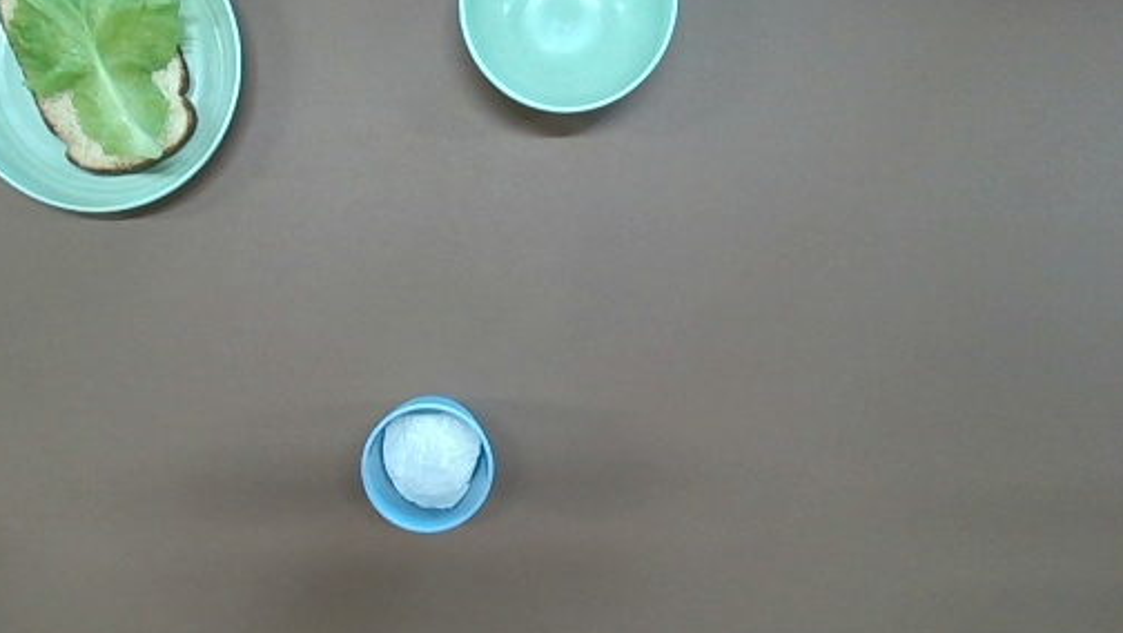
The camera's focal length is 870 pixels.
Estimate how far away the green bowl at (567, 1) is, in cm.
54.4
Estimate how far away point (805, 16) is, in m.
0.580
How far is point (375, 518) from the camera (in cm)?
62.4
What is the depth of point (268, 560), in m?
0.629
